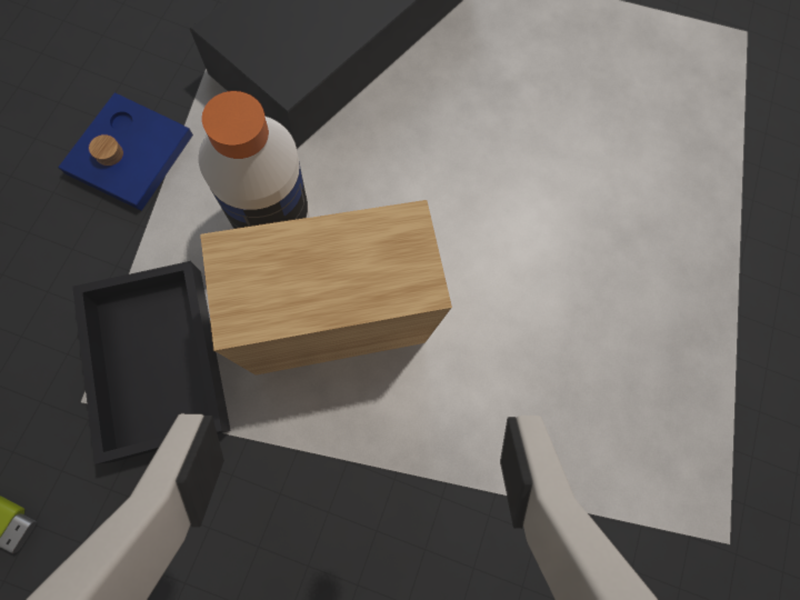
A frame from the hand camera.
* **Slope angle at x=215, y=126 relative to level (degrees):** 0°
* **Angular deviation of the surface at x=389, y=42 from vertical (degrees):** 0°
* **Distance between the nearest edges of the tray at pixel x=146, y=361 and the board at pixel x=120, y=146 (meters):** 0.053 m
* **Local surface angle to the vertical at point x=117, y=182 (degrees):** 90°
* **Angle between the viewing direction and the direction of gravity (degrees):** 15°
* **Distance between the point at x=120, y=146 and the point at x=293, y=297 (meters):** 0.211 m
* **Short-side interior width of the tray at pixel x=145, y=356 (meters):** 0.061 m
